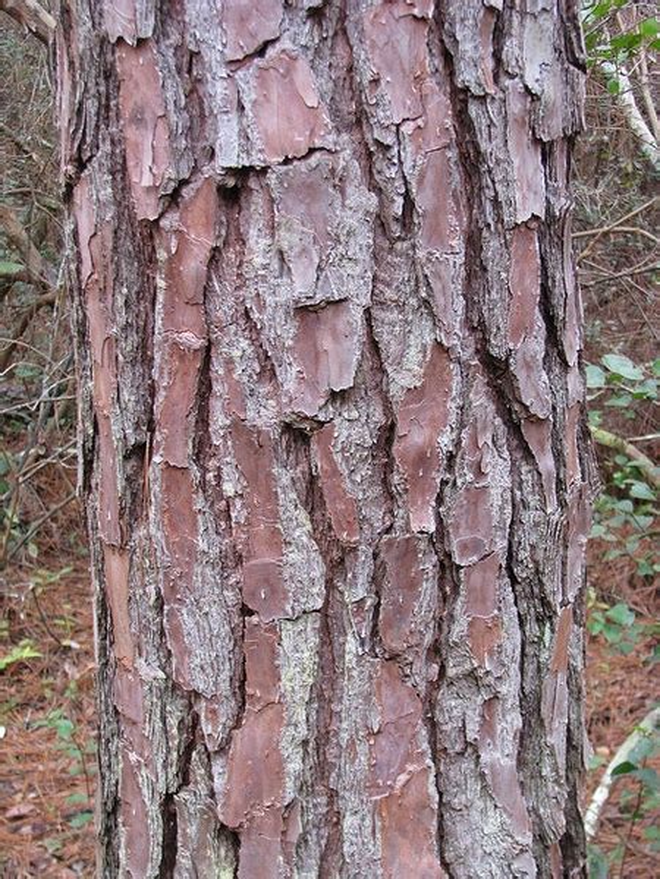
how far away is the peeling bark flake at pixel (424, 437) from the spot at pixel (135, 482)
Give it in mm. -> 215 mm
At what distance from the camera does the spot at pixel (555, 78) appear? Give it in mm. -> 1000 mm
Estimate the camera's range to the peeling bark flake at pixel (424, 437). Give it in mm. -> 993 mm
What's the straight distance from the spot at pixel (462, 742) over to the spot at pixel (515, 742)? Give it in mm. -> 44 mm
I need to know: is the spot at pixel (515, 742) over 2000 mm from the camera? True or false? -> false
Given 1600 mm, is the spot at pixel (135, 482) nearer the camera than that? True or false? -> true
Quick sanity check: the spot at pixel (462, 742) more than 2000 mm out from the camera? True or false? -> false
